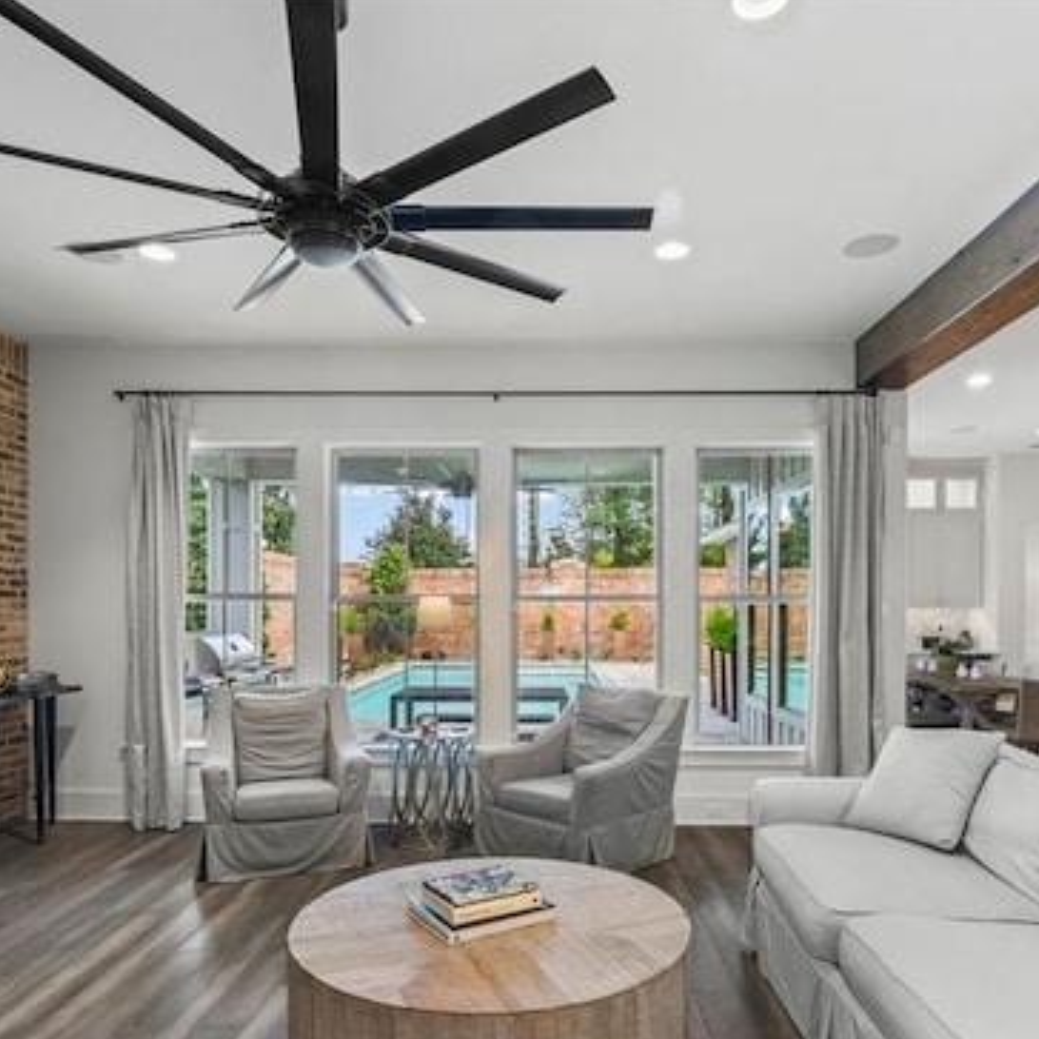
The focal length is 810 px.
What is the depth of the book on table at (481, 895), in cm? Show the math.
Edges: (423, 905), (536, 882)
True size ≈ 35.3 cm
Apparent size = sqrt((536 - 423)^2 + (905 - 882)^2) = 115 px
Depth = focal length * true size / apparent size = 810 * 35.3 / 115 = 248.6 cm
